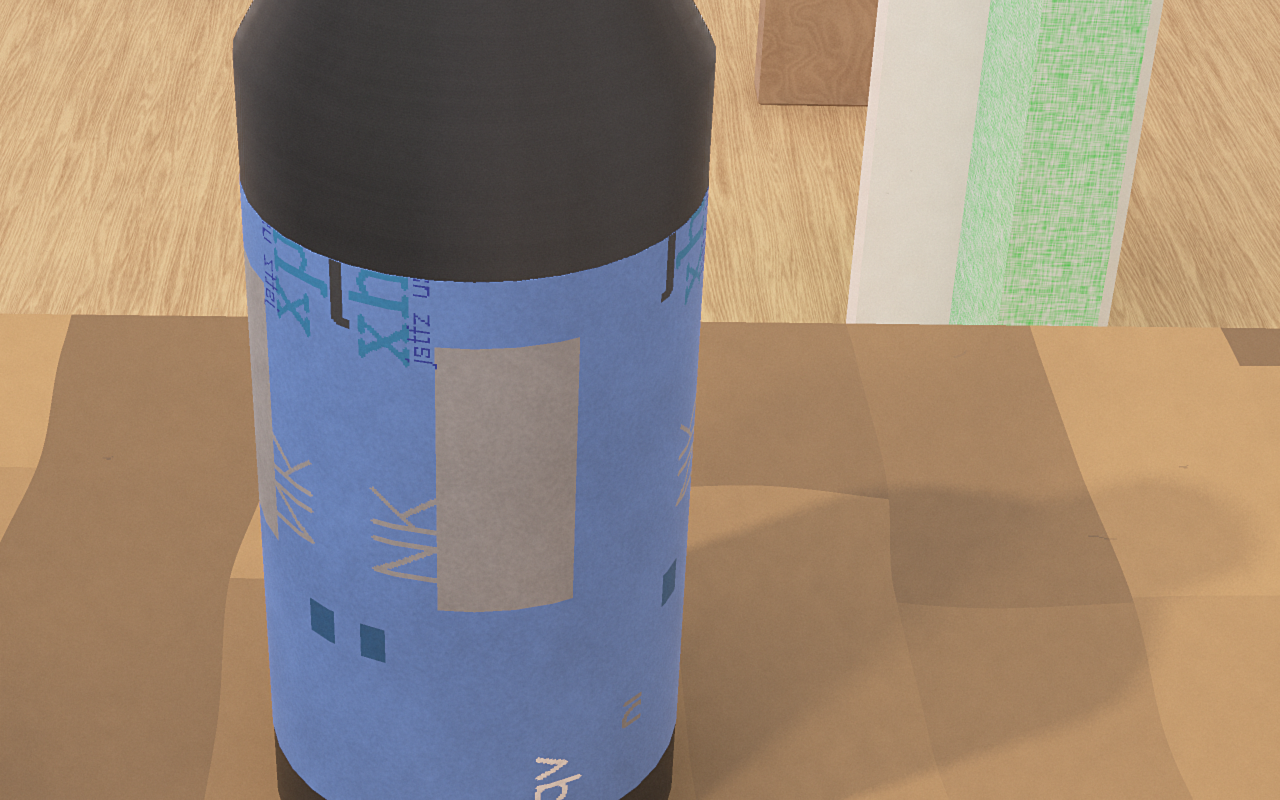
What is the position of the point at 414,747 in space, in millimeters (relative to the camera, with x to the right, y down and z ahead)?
(-35, 54, 358)

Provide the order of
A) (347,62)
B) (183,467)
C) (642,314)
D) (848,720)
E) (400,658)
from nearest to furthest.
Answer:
(347,62), (642,314), (400,658), (848,720), (183,467)

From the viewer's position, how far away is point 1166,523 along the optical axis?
1.554 feet

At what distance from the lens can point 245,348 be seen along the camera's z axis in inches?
20.34

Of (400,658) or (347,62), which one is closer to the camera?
(347,62)

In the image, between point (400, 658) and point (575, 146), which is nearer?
point (575, 146)

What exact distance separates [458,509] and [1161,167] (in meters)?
2.249

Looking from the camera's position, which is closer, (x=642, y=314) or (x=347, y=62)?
(x=347, y=62)

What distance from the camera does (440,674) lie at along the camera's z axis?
0.349 meters

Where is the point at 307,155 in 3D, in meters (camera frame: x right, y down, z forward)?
(-0.044, -0.033, 0.310)

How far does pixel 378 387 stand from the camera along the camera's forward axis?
0.324m

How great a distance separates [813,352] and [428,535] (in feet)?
0.669

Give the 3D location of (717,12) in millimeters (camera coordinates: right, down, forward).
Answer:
(93, -467, 2790)

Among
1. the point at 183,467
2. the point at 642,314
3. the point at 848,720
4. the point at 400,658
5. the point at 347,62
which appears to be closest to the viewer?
the point at 347,62

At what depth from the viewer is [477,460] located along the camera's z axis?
32.8 centimetres

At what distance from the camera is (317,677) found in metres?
0.361

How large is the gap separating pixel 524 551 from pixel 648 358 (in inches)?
1.33

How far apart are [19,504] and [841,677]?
168mm

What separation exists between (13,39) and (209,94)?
274mm

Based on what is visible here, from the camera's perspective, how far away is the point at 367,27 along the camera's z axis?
0.993ft

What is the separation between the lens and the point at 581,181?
0.308 meters

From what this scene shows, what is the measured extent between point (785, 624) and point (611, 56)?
163 mm

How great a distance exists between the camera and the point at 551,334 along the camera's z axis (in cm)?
31.9
